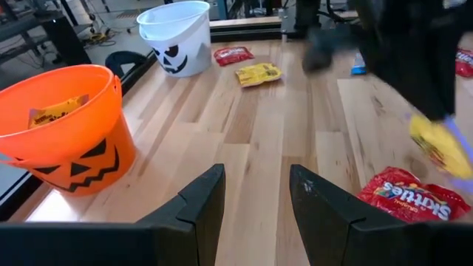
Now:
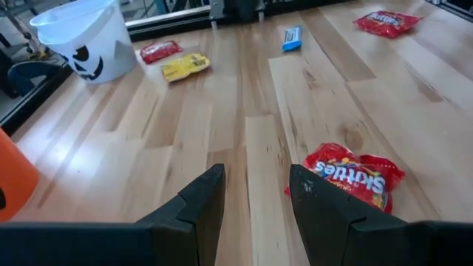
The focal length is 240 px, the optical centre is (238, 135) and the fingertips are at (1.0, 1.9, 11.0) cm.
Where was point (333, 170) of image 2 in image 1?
[401, 192]
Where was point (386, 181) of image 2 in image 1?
[451, 210]
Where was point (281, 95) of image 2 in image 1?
[350, 116]
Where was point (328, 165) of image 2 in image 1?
[395, 186]
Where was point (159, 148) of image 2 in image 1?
[237, 144]
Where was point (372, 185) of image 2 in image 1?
[438, 212]
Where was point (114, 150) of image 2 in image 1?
[198, 139]
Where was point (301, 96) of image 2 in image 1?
[370, 120]
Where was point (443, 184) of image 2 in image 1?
out of view
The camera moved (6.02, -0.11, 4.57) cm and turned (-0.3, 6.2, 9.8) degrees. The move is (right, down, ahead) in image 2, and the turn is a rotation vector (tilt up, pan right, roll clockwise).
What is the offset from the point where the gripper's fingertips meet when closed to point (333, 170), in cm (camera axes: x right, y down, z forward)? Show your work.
In image 1: (401, 192)
Lens distortion: small
Corrected for the turn = (401, 192) rotated by (0.3, -6.2, -9.8) degrees = (372, 162)
Parallax in x = 372 - 333 = 39 px
Pixels from centre = 372 - 238 = 134 px
Depth = (focal length * move right - pixels from centre * move ahead) / parallax = (240 * 6.02 - 134 * 4.57) / 39 = (1444.8 - 612.38) / 39 = 832.42 / 39 = 21.3 cm
Right of the camera = (x - centre x) * depth / focal length = (333 - 238) * 21.3 / 240 = 8.4 cm
Down from the camera = (y - centre y) * depth / focal length = (170 - 135) * 21.3 / 240 = 3.1 cm
Offset = (right, down, depth) - fingertips = (8.4, 3.1, 21.3) - (1.0, 1.9, 11.0) = (7.4, 1.2, 10.3) cm
Is that point where the fingertips would close? no
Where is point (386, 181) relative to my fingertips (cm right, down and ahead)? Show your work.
In image 1: (451, 210)
Lens distortion: small
Corrected for the turn = (451, 210) rotated by (0.3, -6.2, -9.8) degrees = (417, 170)
Parallax in x = 417 - 386 = 31 px
Pixels from centre = 417 - 238 = 179 px
Depth = (focal length * move right - pixels from centre * move ahead) / parallax = (240 * 6.02 - 179 * 4.57) / 31 = (1444.8 - 818.03) / 31 = 626.77 / 31 = 20.2 cm
Right of the camera = (x - centre x) * depth / focal length = (386 - 238) * 20.2 / 240 = 12.5 cm
Down from the camera = (y - centre y) * depth / focal length = (181 - 135) * 20.2 / 240 = 3.9 cm
Offset = (right, down, depth) - fingertips = (12.5, 3.9, 20.2) - (1.0, 1.9, 11.0) = (11.5, 2.0, 9.2) cm
Is that point where the fingertips would close? no
